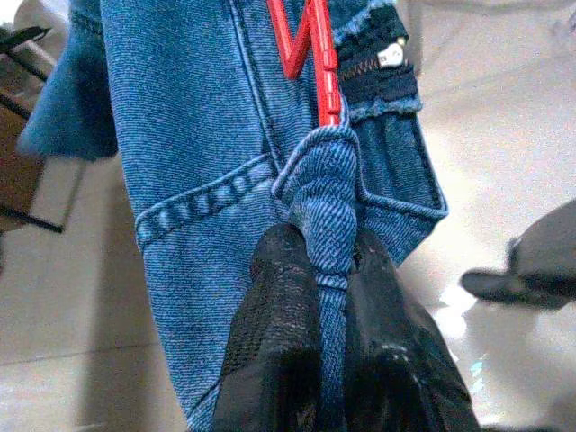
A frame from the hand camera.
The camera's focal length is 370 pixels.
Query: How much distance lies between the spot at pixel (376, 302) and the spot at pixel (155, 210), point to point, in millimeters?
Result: 78 millimeters
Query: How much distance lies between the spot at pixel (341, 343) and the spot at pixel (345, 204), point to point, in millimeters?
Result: 28 millimeters
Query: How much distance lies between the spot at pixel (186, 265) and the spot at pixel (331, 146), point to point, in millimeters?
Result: 59 millimeters
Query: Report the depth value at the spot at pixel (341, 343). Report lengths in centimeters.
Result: 7.0 centimeters
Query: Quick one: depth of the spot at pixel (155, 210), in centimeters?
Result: 11.3 centimeters
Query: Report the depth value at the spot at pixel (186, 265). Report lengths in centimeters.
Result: 11.1 centimeters
